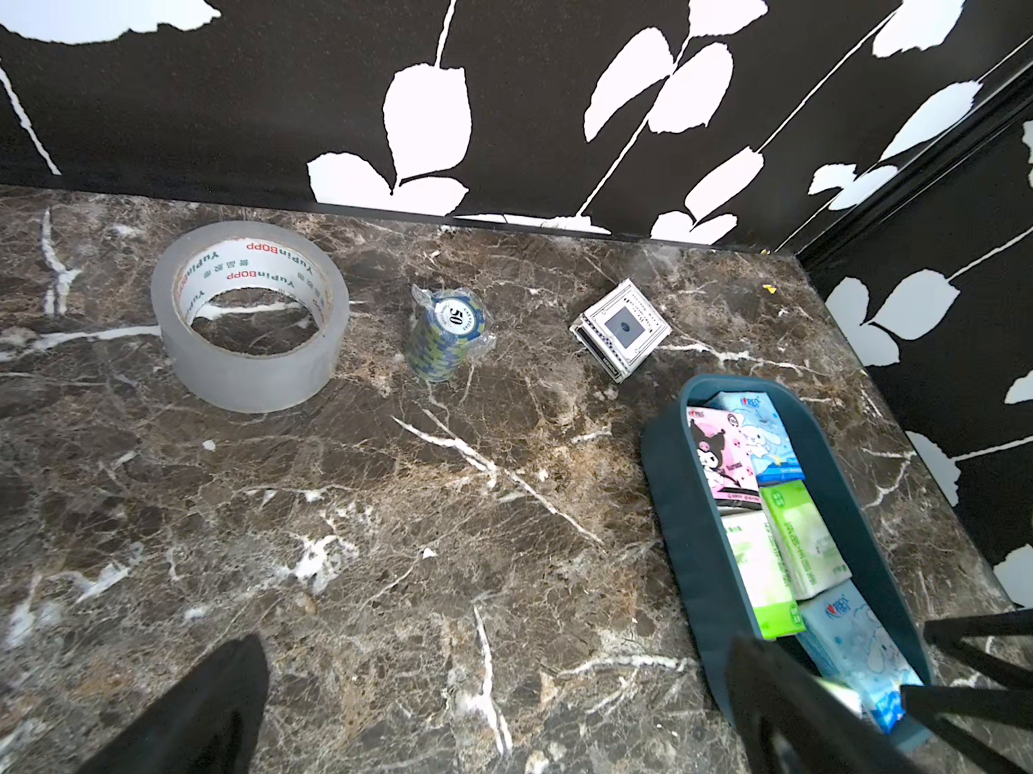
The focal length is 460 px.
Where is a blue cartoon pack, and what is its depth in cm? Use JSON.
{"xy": [765, 441], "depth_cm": 36.5}
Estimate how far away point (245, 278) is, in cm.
29.8
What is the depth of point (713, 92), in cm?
42.4
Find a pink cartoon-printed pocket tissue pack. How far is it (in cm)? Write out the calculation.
Location: (715, 426)
Edges: (710, 409), (737, 506)
Size in pixels = sqrt((737 - 710)^2 + (506 - 409)^2) = 101 px
Real size ≈ 7.0 cm
Depth = focal length * real size / size in pixels = 460 * 7.0 / 101 = 31.9 cm
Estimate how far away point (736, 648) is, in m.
0.10
